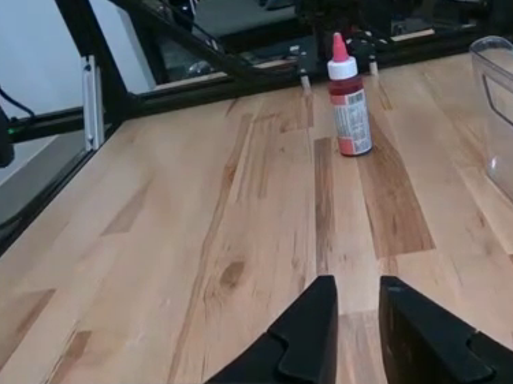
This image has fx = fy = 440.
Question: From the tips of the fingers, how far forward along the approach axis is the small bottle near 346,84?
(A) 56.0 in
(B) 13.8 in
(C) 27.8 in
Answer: B

